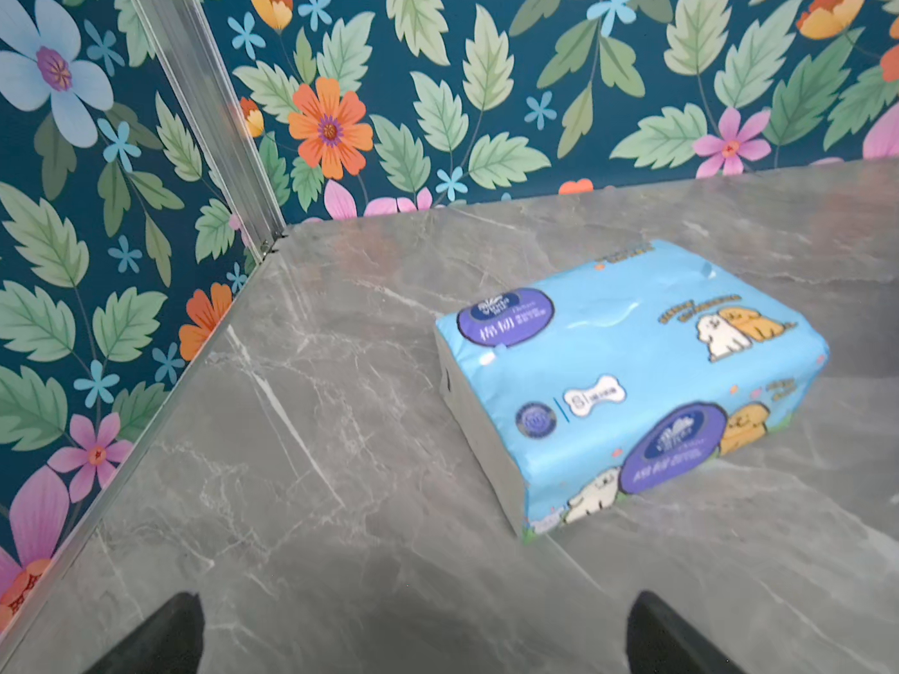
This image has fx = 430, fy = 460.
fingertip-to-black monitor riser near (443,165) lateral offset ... not in this picture
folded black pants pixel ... no folded black pants in this image
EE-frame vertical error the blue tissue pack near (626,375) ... 0.6 centimetres up
